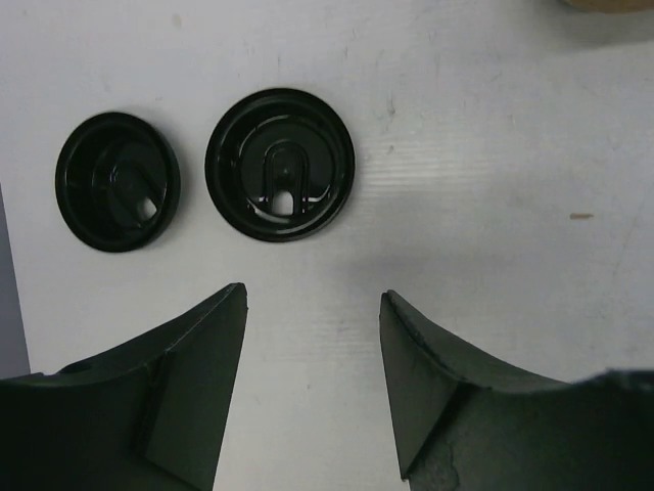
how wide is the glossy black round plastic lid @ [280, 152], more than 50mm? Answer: Yes
